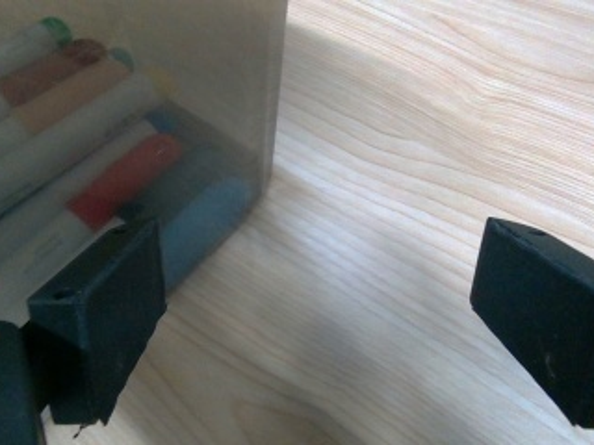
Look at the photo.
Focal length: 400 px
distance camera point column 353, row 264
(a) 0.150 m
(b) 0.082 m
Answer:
(a)
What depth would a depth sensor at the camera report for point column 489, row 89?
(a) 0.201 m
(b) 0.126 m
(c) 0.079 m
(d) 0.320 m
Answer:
(a)
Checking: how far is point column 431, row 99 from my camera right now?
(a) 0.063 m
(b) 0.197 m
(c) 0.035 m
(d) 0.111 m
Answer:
(b)
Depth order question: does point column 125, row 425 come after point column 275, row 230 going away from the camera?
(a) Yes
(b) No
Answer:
(b)
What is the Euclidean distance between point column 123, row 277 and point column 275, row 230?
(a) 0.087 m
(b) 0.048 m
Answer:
(a)
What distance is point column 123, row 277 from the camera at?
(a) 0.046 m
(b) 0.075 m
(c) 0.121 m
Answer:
(b)
